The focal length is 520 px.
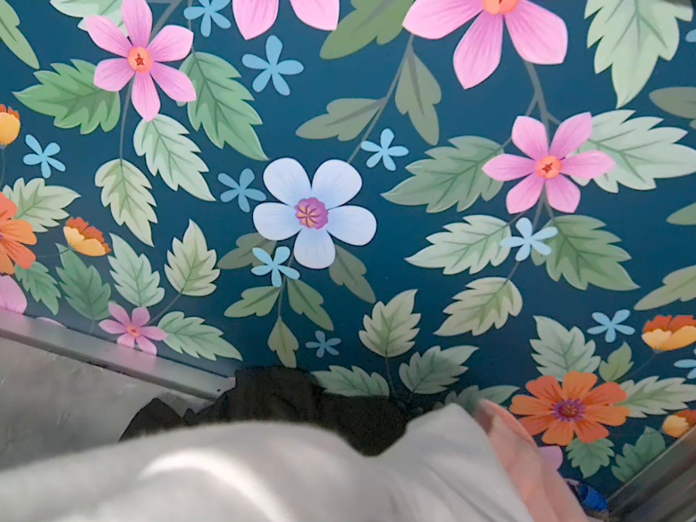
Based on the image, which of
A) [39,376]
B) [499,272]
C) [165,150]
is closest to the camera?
[165,150]

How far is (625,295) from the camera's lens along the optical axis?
0.385 meters

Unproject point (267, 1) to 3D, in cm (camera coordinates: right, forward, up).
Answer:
(-4.6, 28.3, 13.9)

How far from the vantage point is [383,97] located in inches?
12.31

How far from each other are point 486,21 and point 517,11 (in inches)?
0.62

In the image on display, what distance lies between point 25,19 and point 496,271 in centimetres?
35.3

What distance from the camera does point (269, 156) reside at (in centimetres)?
34.5

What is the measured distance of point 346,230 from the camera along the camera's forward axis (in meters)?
0.375

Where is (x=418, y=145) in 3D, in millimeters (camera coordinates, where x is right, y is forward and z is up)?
(43, 330, 69)

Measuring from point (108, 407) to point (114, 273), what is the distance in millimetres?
102

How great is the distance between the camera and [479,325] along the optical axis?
41.6cm

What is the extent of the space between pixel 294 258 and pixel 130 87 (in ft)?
0.537

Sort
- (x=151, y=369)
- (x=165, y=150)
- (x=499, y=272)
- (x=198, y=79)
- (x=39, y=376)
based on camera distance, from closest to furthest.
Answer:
1. (x=198, y=79)
2. (x=165, y=150)
3. (x=499, y=272)
4. (x=39, y=376)
5. (x=151, y=369)

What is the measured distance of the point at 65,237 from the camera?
404 mm

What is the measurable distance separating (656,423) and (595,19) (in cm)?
32.4

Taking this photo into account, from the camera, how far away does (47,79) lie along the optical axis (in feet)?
1.061

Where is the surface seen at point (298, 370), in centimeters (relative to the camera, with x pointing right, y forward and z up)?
(-4.5, 46.7, -9.0)

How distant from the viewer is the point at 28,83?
12.86 inches

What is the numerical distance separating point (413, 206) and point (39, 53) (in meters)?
0.266

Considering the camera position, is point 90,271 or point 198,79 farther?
point 90,271

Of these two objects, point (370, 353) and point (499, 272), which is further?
point (370, 353)

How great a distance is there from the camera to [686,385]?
1.414 ft
